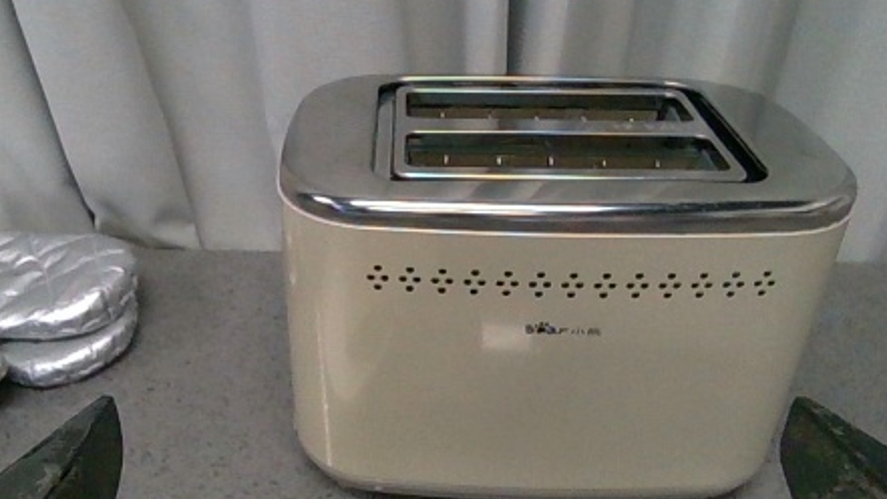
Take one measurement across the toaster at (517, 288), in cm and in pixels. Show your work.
Actual size ≈ 23.1 cm
Endpoints: (286, 288), (823, 288)
Apparent size = 823 - 286 = 537 px
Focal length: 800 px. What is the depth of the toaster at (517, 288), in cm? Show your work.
Depth = focal length × actual size / apparent size = 800 × 23.1 / 537 = 34.4 cm
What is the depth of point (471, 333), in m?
0.345
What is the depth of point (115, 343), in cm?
50.2
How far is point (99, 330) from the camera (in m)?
0.501
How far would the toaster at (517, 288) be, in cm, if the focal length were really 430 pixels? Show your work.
Depth = focal length × actual size / apparent size = 430 × 23.1 / 537 = 18.5 cm
